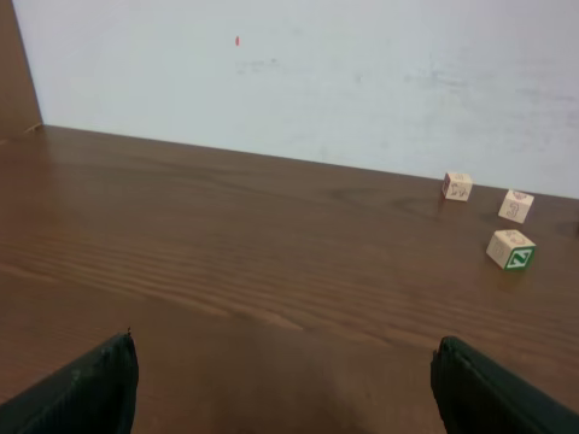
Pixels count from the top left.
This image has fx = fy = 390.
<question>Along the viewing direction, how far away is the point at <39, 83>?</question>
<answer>approximately 65.2 centimetres</answer>
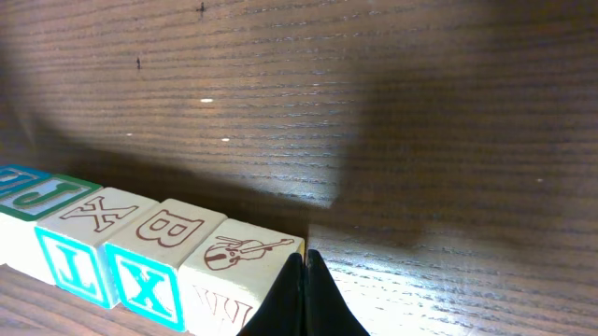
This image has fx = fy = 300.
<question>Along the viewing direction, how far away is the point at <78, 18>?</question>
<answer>approximately 13.8 centimetres</answer>
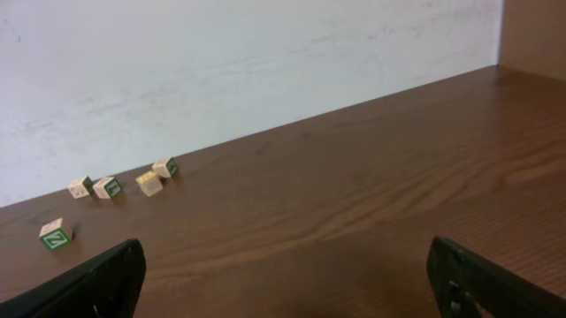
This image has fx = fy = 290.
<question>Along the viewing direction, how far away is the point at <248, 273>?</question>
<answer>approximately 30.9 centimetres</answer>
